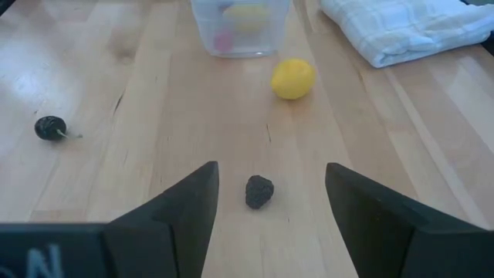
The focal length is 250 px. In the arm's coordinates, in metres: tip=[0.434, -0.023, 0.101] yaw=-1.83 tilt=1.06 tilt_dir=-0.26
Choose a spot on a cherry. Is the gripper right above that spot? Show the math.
Cherry: at (50, 127)
Spot straight below the gripper: (261, 254)
Gap right in the image ≈ -0.202 m
Gap up in the image ≈ 0.106 m
Image right, in the arm's axes = (cos(yaw), sin(yaw)) = (cos(-1.83), sin(-1.83)) = (-0.256, -0.967)
Image up, in the arm's axes = (-sin(yaw), cos(yaw)) = (0.967, -0.256)
Move = gap right · image right + gap up · image up = -0.202 · (-0.256, -0.967) + 0.106 · (0.967, -0.256) = (0.154, 0.168) m
New position = tip + move = (0.434, -0.023) + (0.154, 0.168) = (0.588, 0.145) m
Length of the move = √(0.154² + 0.168²) = 0.228 m
Lined up (within 0.02 m)? 0.228 ≥ 0.02, so no
